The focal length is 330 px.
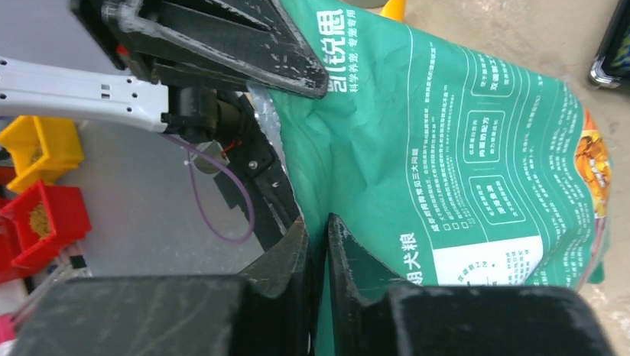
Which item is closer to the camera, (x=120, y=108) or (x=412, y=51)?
(x=412, y=51)

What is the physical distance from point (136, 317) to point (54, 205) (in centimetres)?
82.0

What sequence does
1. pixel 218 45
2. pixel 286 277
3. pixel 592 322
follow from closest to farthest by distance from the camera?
pixel 592 322
pixel 286 277
pixel 218 45

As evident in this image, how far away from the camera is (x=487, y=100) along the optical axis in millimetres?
181

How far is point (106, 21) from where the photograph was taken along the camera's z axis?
11.9 cm

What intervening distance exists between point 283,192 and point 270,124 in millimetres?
376

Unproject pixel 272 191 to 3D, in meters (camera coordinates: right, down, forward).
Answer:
(-0.067, 0.021, 0.528)

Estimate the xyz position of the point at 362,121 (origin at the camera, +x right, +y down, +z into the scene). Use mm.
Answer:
(23, -27, 159)

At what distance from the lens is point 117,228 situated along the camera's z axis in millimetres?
678

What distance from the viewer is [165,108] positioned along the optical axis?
0.418m

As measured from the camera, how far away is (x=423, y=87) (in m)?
0.169

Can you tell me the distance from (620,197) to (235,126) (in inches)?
19.88

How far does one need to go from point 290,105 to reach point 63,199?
0.752 m

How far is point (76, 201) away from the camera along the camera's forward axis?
0.716 metres

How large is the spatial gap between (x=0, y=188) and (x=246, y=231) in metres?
0.812

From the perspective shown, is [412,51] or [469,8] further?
[469,8]

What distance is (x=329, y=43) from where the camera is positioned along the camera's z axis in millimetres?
157

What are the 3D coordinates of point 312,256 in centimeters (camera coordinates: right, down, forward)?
(-0.1, 2.8, 11.7)

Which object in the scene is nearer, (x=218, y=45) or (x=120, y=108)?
(x=218, y=45)

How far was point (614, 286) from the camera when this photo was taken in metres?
0.346

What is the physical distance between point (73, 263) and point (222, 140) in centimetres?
48.1

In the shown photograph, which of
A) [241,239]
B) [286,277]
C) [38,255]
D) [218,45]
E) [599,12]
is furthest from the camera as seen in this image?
[38,255]

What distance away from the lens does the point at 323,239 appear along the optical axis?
0.130 metres
